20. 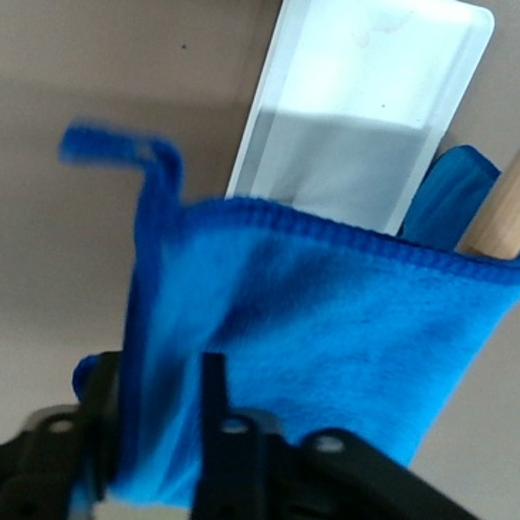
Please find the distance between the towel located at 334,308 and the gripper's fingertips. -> 59 mm
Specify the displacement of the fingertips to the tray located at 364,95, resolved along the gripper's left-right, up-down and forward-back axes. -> 95 mm right; 104 mm up; 122 mm forward
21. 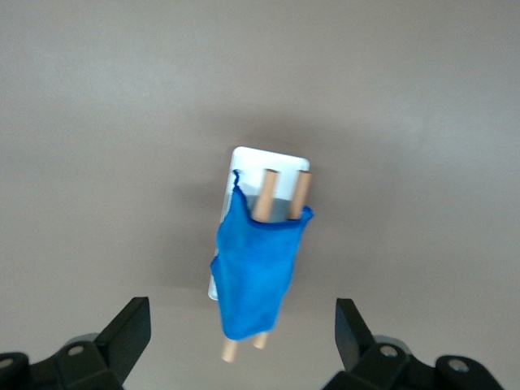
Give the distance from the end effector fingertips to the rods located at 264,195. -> 170 mm
